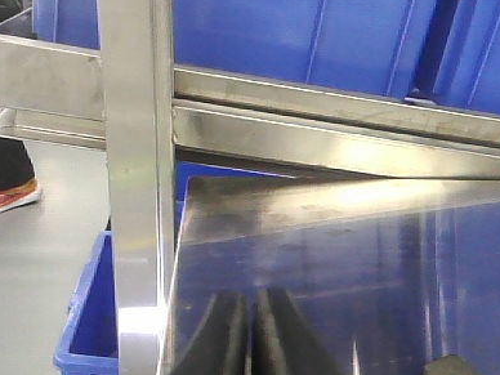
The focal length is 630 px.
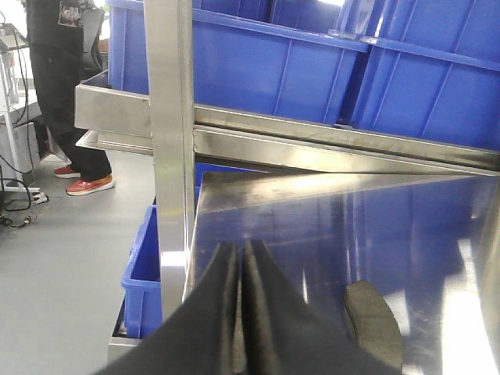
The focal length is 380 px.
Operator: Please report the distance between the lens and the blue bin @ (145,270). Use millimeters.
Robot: 944 mm
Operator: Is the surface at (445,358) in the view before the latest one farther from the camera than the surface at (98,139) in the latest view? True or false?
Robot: false
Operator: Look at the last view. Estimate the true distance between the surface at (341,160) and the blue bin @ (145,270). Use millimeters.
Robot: 573 mm
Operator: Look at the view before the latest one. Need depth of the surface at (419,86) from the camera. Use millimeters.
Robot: 730 mm
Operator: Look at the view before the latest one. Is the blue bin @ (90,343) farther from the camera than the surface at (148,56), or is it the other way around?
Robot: the blue bin @ (90,343)
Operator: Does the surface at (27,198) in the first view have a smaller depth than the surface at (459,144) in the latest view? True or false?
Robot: false
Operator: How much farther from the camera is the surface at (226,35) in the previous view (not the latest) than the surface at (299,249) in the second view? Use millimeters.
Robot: 226 mm
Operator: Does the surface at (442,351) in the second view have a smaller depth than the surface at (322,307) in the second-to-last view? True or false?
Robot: true
